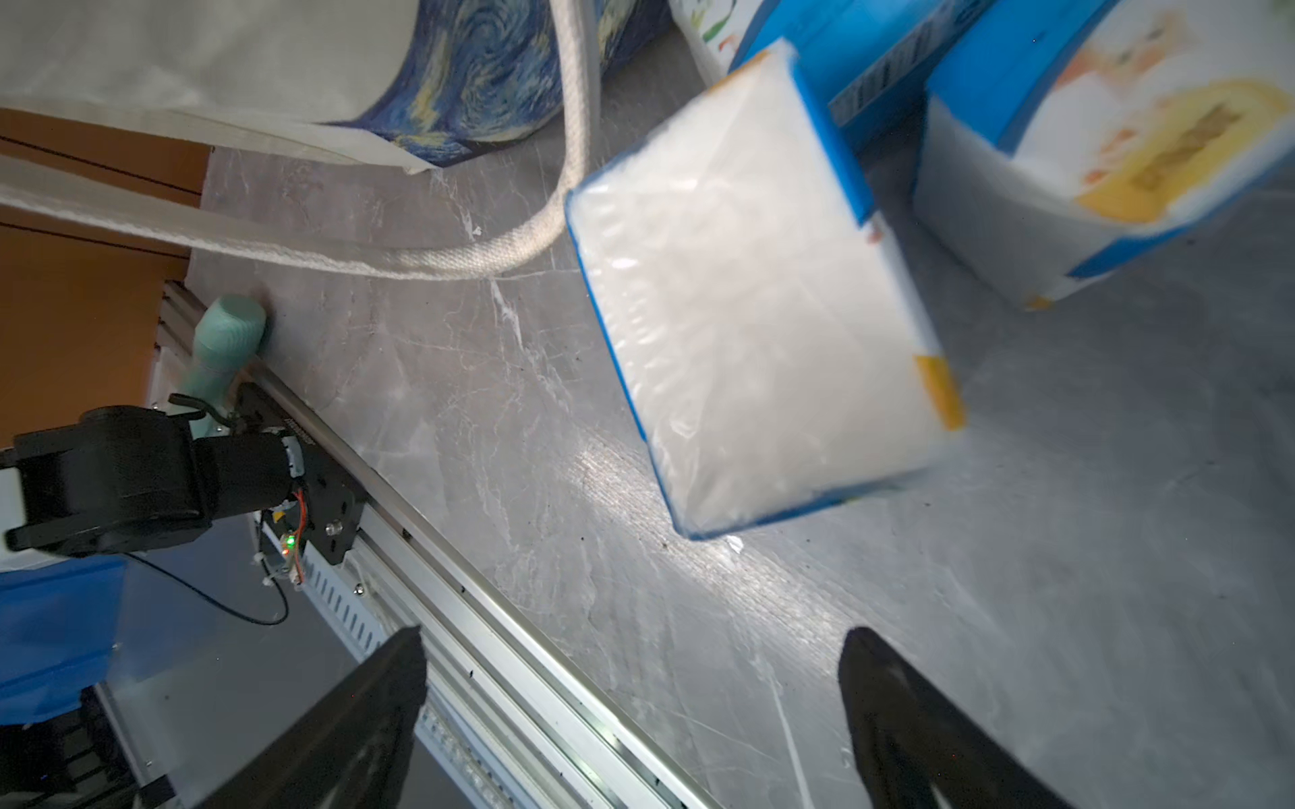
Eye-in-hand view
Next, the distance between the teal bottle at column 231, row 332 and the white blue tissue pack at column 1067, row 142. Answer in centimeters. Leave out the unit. 55.0
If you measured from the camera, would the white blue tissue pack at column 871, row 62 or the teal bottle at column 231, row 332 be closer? white blue tissue pack
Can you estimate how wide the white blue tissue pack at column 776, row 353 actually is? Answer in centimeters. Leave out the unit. 6.5
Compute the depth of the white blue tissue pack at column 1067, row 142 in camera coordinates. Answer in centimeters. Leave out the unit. 10.8
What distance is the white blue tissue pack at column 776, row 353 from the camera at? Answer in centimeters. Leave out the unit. 9.8
